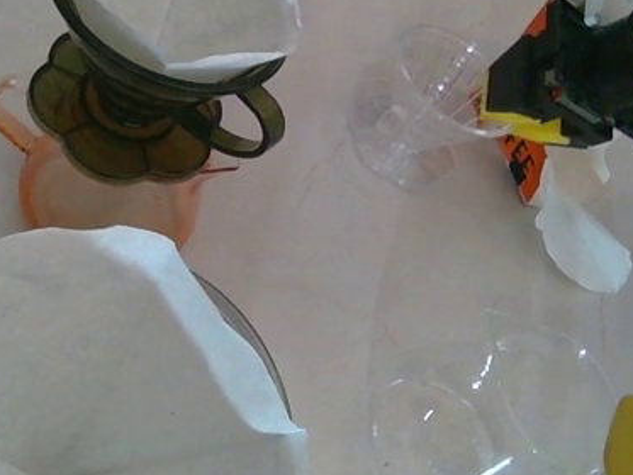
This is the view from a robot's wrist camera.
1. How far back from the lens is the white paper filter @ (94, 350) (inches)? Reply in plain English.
Close to 7.4 inches.
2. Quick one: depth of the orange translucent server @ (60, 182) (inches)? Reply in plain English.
It's about 14.3 inches away.
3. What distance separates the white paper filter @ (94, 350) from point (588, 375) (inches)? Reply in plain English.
Close to 16.9 inches.
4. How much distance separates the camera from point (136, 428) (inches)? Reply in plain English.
Looks like 7.7 inches.
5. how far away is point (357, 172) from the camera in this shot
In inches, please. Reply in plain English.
Roughly 20.1 inches from the viewpoint.
